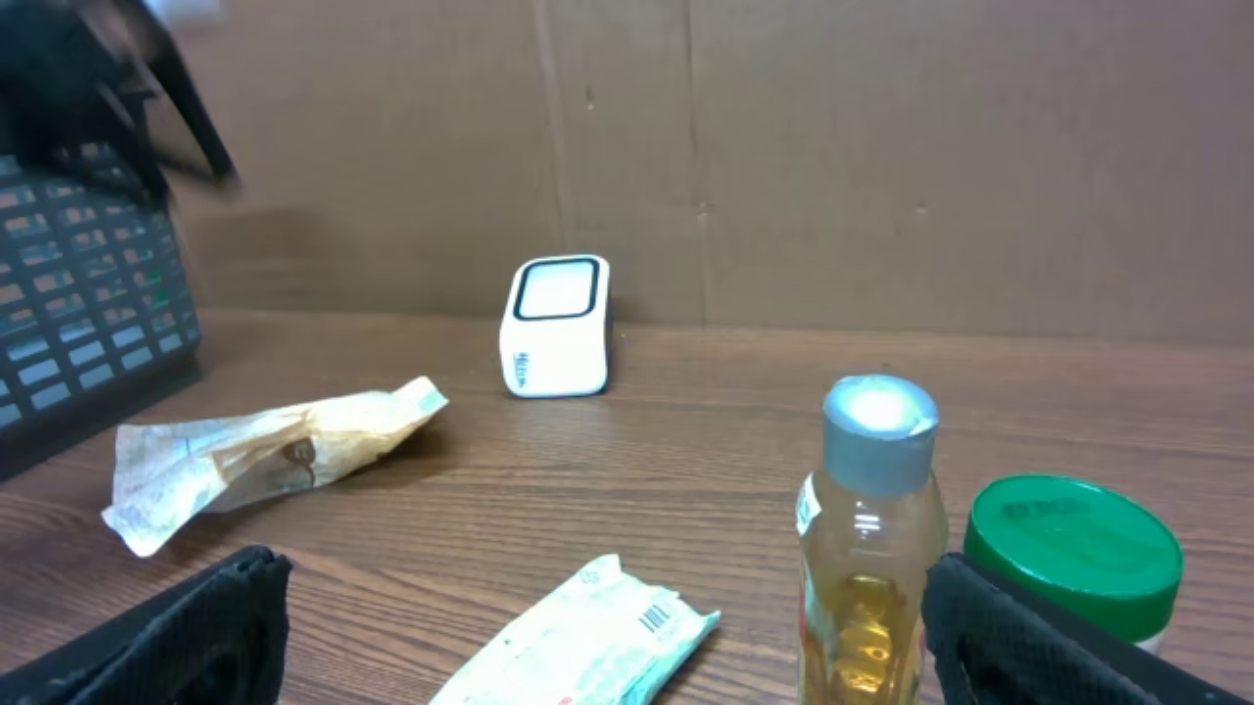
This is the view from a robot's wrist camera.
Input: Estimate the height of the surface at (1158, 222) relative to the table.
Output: 9.9 cm
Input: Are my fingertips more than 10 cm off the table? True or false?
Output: true
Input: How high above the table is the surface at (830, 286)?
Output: 4.2 cm
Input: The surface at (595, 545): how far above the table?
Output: 0.0 cm
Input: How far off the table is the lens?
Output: 25.8 cm
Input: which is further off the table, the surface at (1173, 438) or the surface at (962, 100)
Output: the surface at (962, 100)
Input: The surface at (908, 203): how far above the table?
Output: 11.9 cm
